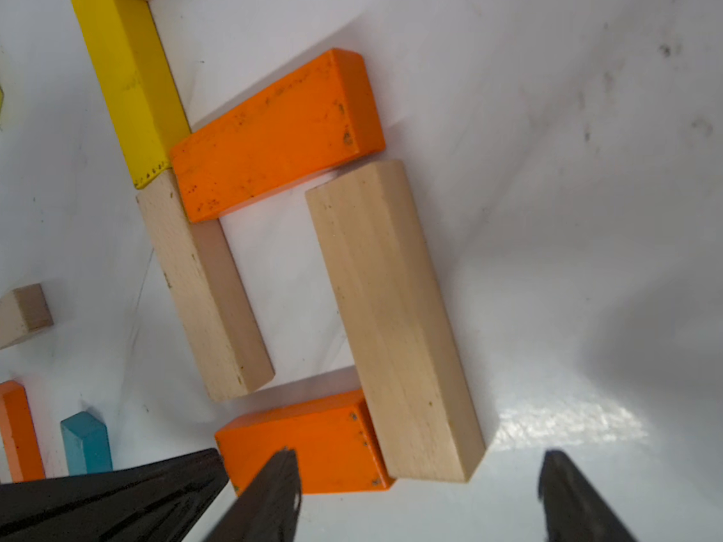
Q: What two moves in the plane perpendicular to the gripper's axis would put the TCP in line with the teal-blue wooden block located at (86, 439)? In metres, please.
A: 0.205 m to the left, then 0.136 m down
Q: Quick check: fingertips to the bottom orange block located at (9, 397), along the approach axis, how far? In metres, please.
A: 0.182 m
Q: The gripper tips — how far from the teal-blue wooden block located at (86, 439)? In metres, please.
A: 0.273 m
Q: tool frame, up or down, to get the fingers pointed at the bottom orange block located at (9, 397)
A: down
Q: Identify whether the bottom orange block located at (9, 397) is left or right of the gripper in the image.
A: left
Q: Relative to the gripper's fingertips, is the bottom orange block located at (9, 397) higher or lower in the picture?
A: higher
